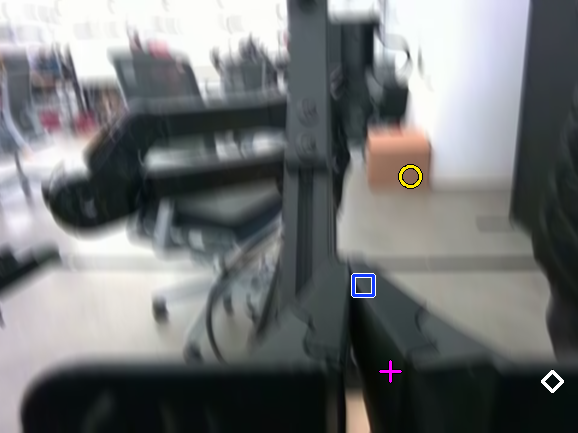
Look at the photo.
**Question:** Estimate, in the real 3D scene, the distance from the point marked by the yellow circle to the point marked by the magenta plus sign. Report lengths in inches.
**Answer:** 128.0 inches or so.

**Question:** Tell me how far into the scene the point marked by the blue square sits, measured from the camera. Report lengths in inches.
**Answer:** That's 3.3 inches.

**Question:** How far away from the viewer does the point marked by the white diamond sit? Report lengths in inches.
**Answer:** Estimated at 1.3 inches.

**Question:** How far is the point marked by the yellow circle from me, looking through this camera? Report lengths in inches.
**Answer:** About 123.8 inches.

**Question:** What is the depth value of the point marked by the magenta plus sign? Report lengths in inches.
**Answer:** Maybe 2.6 inches.

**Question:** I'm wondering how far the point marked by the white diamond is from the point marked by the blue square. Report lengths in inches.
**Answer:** Roughly 2.1 inches in a straight line.

